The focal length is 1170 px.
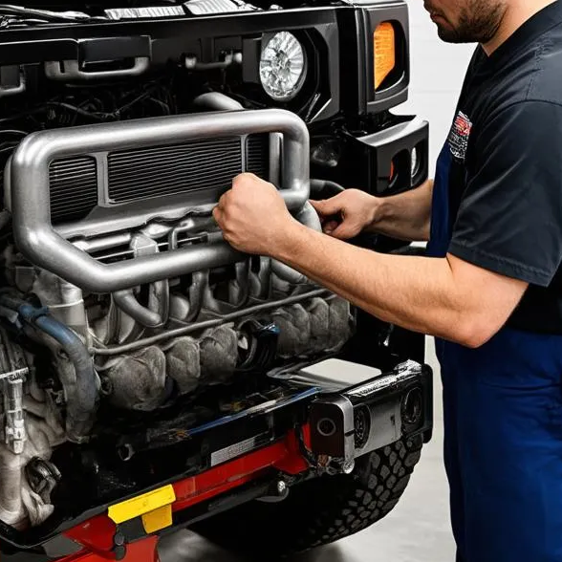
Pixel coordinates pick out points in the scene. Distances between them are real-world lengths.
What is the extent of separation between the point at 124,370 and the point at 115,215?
0.28 metres

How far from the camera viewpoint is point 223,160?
2279mm

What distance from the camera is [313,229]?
2.16 metres

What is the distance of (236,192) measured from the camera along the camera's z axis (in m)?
2.14

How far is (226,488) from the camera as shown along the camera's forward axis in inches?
95.9

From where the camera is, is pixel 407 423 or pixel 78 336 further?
pixel 407 423

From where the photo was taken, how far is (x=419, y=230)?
8.63 ft

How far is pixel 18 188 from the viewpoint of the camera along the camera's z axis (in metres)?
1.91

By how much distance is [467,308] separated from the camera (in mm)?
1887

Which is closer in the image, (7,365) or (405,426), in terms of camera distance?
(7,365)

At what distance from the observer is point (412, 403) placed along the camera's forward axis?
2.48 metres

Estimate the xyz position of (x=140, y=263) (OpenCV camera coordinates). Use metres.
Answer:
(-0.24, -0.03, 2.03)

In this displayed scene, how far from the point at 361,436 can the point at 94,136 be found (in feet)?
2.67

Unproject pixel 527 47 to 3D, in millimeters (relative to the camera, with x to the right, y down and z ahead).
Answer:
(420, -399, 1994)

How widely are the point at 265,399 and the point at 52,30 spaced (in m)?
0.87

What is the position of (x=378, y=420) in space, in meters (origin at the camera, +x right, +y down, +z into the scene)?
(0.19, 0.28, 2.37)

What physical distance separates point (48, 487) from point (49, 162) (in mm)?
590

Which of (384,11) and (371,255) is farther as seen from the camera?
(384,11)

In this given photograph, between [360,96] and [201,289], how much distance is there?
2.17 ft

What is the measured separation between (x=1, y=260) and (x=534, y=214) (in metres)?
0.92

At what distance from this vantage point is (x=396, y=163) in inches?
110
